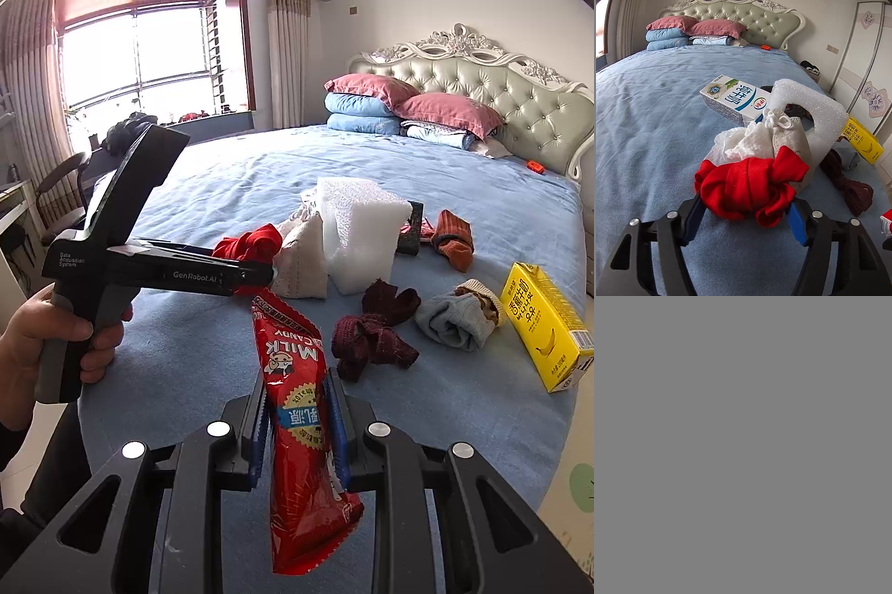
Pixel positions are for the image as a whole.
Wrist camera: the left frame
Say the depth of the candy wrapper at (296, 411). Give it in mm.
Approx. 94 millimetres.
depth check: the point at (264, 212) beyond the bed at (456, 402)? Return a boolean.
True
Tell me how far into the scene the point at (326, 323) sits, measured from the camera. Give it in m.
Approx. 0.214 metres.
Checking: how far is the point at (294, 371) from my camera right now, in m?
Approx. 0.103 metres.
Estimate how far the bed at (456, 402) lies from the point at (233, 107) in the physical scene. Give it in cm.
Approx. 296.9 centimetres.
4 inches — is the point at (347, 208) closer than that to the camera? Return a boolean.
False
